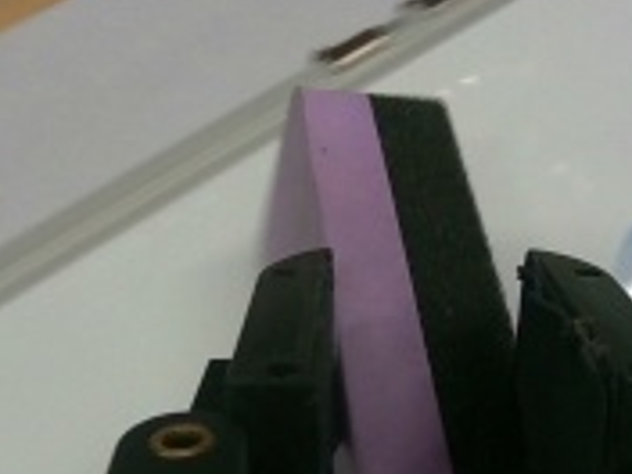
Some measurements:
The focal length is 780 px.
How far back from the lens is the whiteboard eraser at column 411, row 382? A rough figure will do.
97 mm.
How far back from the lens is the spot at column 339, row 149? A rough figure will do.
140 mm.
How far back from the lens is the spot at column 511, row 339? A rough figure will do.
106 mm.
